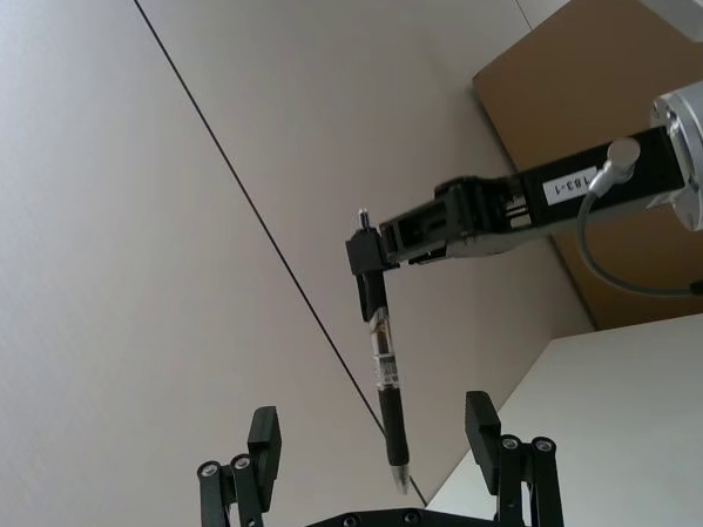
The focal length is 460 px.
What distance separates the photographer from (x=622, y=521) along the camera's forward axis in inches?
16.81

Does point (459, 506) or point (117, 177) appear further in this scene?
point (459, 506)

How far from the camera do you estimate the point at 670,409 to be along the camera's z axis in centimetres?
52.8

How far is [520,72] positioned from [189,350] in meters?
0.714

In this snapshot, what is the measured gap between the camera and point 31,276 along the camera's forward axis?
0.409m

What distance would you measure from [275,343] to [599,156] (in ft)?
1.346

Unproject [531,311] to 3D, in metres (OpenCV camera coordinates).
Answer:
(0.322, 0.086, 0.828)

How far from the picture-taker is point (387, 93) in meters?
0.747

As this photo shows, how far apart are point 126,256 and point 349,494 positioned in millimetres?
355

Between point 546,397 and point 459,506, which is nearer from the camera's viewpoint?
point 459,506

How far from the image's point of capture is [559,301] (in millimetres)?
893

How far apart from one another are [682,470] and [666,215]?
440 mm

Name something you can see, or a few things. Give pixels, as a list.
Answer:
- pen (384, 373)

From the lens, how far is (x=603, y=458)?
0.511m

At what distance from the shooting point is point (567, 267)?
0.931 m

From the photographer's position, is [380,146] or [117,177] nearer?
[117,177]

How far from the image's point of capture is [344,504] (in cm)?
51.5

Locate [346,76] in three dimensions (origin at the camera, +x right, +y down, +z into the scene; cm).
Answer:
(-0.7, -28.5, 70.2)
